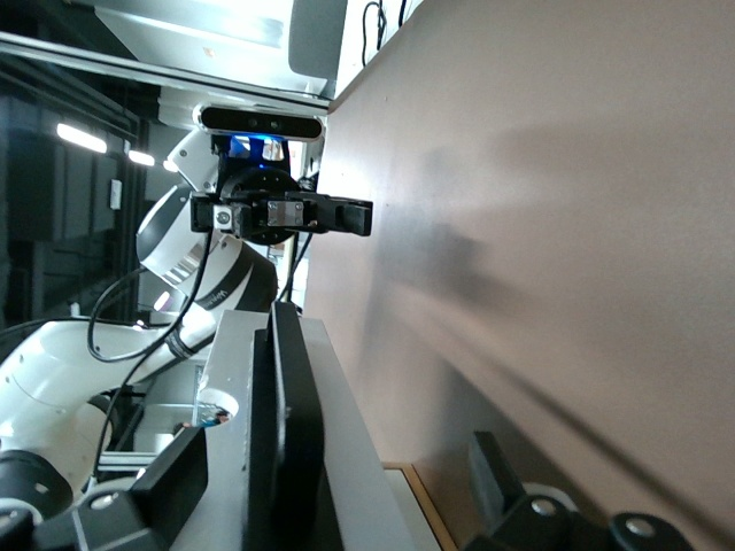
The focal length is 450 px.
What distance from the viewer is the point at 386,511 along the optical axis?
0.152 m

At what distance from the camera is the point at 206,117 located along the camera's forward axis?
38.0cm

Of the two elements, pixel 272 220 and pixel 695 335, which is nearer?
pixel 695 335

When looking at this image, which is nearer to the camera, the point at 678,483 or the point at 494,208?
the point at 678,483

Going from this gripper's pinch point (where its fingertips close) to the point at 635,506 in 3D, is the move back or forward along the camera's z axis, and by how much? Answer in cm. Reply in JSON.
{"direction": "forward", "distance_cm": 2.0}

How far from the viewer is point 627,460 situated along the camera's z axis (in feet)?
0.625

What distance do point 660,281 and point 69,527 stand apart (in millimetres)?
216

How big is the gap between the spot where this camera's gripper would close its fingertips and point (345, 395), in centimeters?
5.6

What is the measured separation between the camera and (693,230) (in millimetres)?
173

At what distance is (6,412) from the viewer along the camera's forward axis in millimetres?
484

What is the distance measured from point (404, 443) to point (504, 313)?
0.219 m

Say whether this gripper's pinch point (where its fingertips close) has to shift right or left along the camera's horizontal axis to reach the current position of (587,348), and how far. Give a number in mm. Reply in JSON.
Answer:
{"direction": "right", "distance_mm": 120}

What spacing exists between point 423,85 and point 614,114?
1.074 ft

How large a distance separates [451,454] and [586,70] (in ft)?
0.922

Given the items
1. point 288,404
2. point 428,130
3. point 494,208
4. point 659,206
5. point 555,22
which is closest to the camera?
point 288,404

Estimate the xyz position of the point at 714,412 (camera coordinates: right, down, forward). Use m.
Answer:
(0.123, 0.048, 0.157)

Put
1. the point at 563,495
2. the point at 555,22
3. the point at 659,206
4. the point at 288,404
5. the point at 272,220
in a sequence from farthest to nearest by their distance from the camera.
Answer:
the point at 272,220
the point at 555,22
the point at 563,495
the point at 659,206
the point at 288,404

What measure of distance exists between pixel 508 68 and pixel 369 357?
1.327 feet

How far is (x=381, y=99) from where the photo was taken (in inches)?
27.21

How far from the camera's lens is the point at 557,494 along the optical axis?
19.7 cm

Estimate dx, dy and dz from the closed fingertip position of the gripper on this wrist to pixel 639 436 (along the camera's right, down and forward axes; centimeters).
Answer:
(12.4, 0.8, 2.2)

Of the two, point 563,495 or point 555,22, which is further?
point 555,22

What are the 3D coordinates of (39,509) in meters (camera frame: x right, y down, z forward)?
(-0.343, 0.241, 0.458)

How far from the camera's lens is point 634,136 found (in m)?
0.208

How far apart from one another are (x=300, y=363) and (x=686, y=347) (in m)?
0.149

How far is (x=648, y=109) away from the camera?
0.661ft

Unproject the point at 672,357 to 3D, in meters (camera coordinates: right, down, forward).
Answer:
(0.121, 0.032, 0.176)
